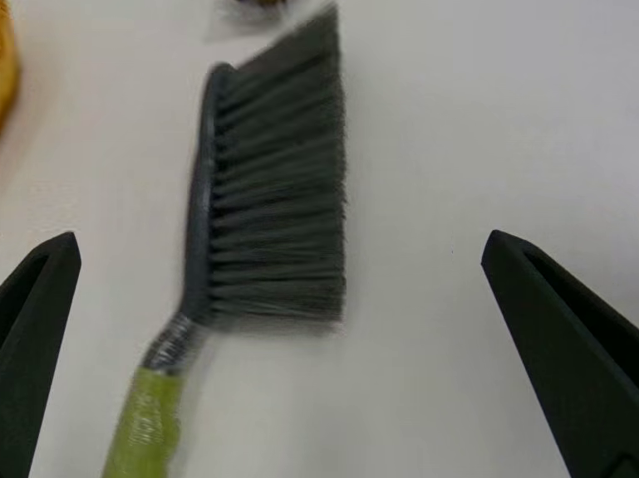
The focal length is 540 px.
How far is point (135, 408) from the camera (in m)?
0.236
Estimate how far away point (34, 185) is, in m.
0.320
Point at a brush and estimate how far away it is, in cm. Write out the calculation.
Location: (263, 235)
Endpoints: (184, 273), (340, 314)
Size in pixels = sqrt((340 - 184)^2 + (314 - 273)^2) = 161 px
Real size ≈ 7.1 cm
Depth = focal length * real size / size in pixels = 540 * 7.1 / 161 = 23.8 cm
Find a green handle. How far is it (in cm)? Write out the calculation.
Location: (145, 434)
Endpoints: (107, 458), (166, 472)
Size in pixels = sqrt((166 - 107)^2 + (472 - 458)^2) = 61 px
Real size ≈ 2.7 cm
Depth = focal length * real size / size in pixels = 540 * 2.7 / 61 = 23.9 cm
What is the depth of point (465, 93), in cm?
26.1
